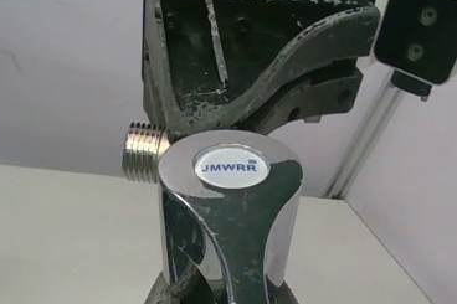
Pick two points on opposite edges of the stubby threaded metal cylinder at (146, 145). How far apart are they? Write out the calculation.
True size ≈ 2.0 cm
Endpoints: (137, 182), (152, 125)
Apparent size = √((152 - 137)² + (182 - 125)²) = 59 px
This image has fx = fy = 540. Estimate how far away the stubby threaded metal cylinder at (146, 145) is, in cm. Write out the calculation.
Distance from the camera = focal length · true size / apparent size = 540 · 2.0 / 59 = 18.3 cm
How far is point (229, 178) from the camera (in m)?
0.103
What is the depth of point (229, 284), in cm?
9.3
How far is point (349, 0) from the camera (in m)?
0.232
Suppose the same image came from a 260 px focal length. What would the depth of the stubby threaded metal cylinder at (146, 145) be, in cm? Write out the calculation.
Distance from the camera = focal length · true size / apparent size = 260 · 2.0 / 59 = 8.8 cm
